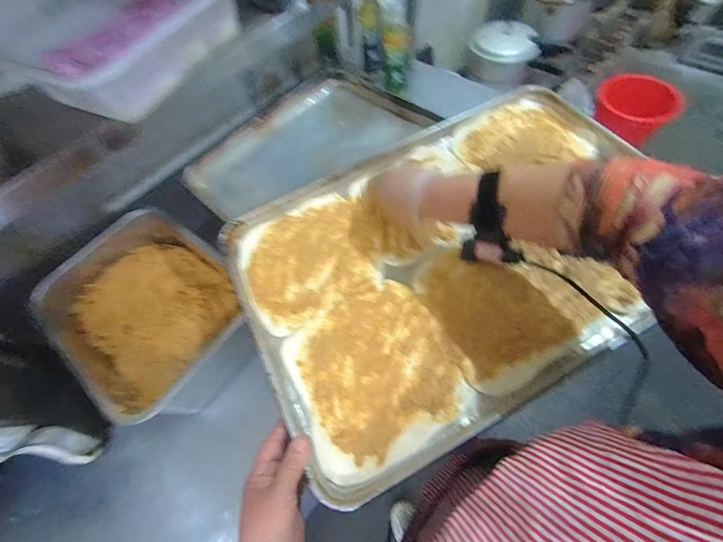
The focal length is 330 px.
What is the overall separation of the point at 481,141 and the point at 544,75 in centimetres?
149.4

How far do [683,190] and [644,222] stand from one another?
31 mm

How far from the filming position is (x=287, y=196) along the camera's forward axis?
1.701ft

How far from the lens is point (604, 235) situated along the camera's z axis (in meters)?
0.280

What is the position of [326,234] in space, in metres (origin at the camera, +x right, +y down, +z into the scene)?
(-0.053, -0.054, 0.491)

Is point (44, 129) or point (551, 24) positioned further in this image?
point (551, 24)

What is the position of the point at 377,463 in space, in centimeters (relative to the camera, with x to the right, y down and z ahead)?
(1.7, 20.4, 34.6)

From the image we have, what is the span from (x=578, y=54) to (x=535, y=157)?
1599 millimetres

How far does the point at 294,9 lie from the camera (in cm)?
64.8

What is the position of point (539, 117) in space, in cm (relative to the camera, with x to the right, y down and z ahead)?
(30.7, -26.5, 56.5)

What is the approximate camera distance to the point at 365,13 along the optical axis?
886 mm

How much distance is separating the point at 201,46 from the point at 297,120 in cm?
19.3

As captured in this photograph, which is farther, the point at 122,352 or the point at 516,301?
the point at 122,352

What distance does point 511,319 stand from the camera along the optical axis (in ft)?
1.323

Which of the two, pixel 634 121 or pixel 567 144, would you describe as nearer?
pixel 567 144

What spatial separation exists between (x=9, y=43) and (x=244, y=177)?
17.63 inches

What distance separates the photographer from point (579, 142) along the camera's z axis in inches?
20.76

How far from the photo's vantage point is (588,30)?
161.5 centimetres

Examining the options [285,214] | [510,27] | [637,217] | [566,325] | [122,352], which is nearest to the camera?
[637,217]

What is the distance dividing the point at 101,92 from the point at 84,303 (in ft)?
1.147

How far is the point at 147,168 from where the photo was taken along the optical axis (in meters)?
0.838

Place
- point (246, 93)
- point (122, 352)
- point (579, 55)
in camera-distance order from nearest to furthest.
point (122, 352) < point (246, 93) < point (579, 55)

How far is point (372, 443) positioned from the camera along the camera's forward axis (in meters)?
0.356
